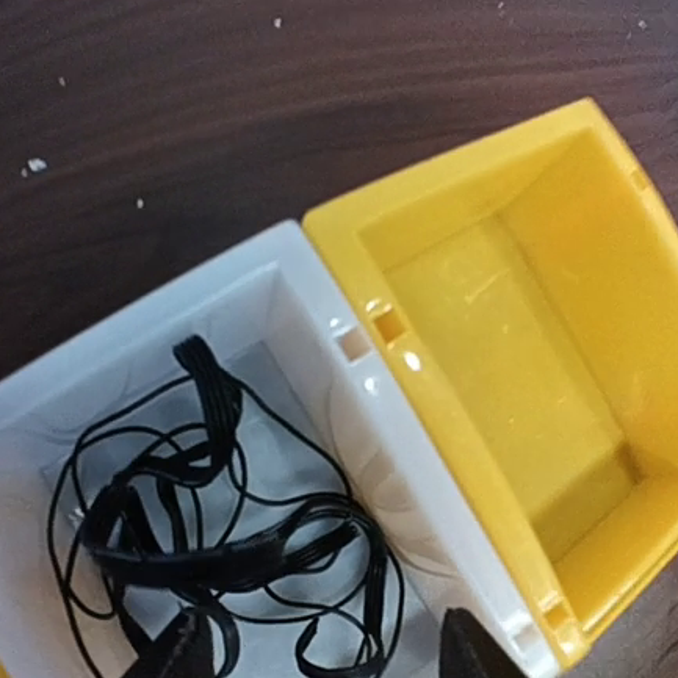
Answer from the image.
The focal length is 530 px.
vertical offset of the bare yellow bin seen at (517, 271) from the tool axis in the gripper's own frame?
3.2 cm up

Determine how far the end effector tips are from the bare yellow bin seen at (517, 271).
18.1 cm

